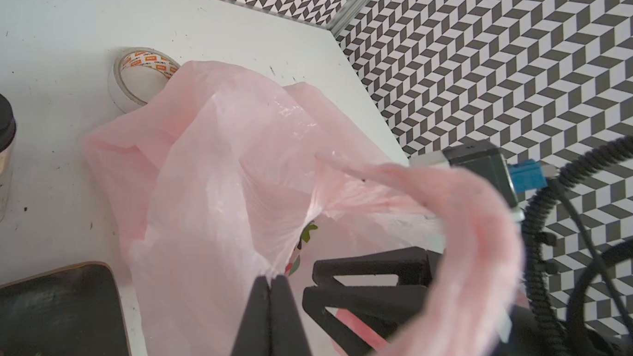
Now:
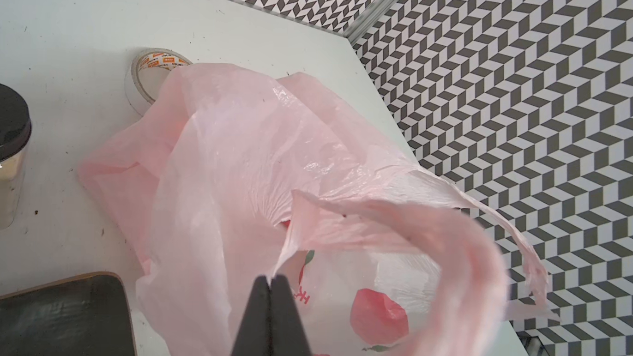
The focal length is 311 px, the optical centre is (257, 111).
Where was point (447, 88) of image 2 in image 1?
[427, 76]
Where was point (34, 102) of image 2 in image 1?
[18, 103]
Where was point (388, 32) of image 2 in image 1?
[370, 23]
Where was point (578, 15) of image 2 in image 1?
[546, 0]
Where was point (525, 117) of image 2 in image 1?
[500, 100]
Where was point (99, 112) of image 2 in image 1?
[84, 112]
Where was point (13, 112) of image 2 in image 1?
out of view
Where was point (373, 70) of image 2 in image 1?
[357, 61]
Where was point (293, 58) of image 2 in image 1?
[276, 52]
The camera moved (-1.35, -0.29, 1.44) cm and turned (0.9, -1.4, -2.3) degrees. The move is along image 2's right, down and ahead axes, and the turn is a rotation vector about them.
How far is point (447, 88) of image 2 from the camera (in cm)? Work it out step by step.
Match in image 1: (427, 76)
Lens distortion: small
Without the rotation = (427, 76) rotated by (-0.9, 1.4, 2.3) degrees = (438, 88)
Shift in x = 438 - 447 = -9 px, too small to triangulate
Estimated depth: about 69.1 cm
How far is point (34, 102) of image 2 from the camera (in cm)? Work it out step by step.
Match in image 1: (18, 103)
Lens distortion: small
Without the rotation = (18, 103) rotated by (-0.9, 1.4, 2.3) degrees = (30, 99)
Shift in x = 30 - 34 = -4 px, too small to triangulate
Estimated depth: about 28.4 cm
